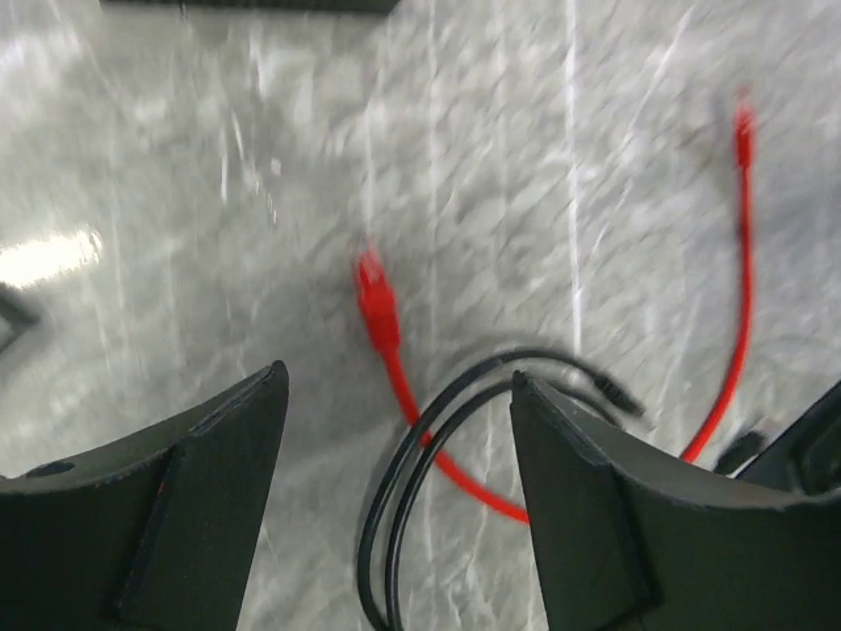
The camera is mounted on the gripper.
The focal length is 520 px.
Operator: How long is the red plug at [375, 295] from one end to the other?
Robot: About 39 millimetres
